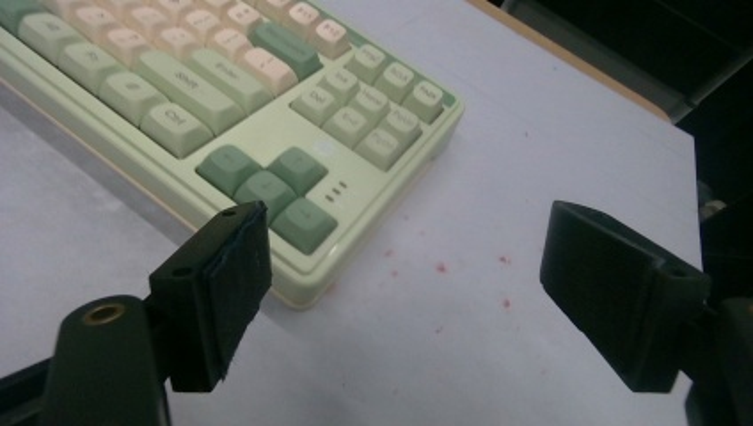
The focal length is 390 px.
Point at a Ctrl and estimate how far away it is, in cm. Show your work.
Location: (171, 126)
Endpoints: (162, 147), (189, 114)
Apparent size = √((189 − 162)² + (147 − 114)²) = 43 px
Real size ≈ 1.7 cm
Distance from the camera = focal length × real size / apparent size = 390 × 1.7 / 43 = 15.4 cm
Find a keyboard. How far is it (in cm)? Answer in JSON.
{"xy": [233, 98], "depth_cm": 17.4}
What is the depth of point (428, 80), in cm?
23.0
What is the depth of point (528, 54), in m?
0.378
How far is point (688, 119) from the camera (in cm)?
139.9
